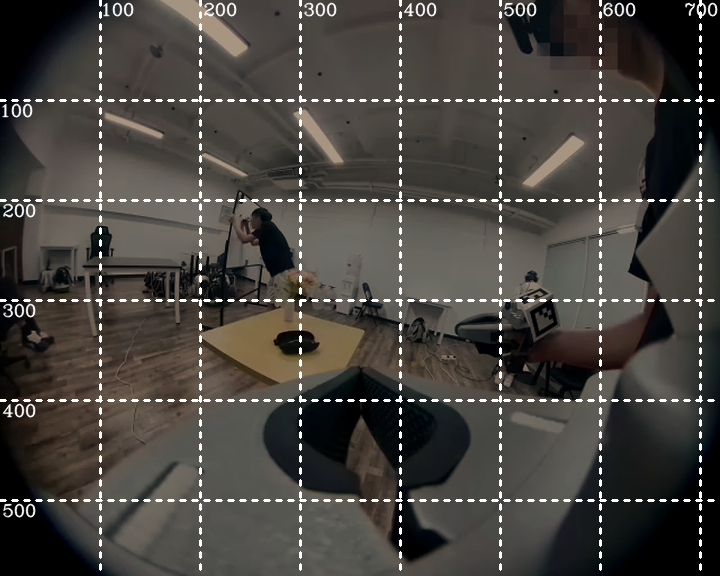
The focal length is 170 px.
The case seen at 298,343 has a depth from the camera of two feet.
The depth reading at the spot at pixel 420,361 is seven feet.
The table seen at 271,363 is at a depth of two feet.
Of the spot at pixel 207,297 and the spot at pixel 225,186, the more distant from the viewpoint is the spot at pixel 225,186.
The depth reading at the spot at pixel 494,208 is nine feet.
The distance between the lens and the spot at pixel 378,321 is thirteen feet.
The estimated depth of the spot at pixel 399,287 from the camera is twelve feet.
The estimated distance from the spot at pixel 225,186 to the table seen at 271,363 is twenty feet.
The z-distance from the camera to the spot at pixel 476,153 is eight feet.
